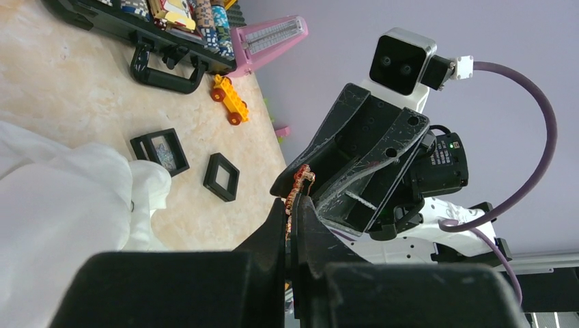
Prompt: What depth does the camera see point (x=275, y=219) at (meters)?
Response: Around 0.109 m.

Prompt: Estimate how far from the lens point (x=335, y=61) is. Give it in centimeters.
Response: Close to 79.9 cm.

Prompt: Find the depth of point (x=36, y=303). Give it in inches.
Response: 6.8 in.

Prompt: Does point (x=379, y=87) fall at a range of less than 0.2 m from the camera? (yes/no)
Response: no

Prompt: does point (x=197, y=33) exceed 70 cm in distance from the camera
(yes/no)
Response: no

